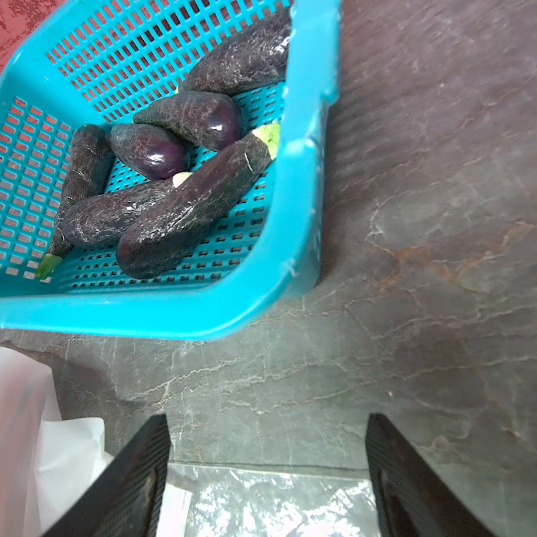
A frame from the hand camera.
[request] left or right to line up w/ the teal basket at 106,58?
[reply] Left, I think.
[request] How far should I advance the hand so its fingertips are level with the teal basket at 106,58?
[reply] Roughly 10.8 inches.
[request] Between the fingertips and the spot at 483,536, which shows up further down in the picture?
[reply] In the picture, the spot at 483,536 appears further down.
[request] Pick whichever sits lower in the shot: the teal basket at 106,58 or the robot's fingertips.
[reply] In the shot, the robot's fingertips appear lower than the teal basket at 106,58.
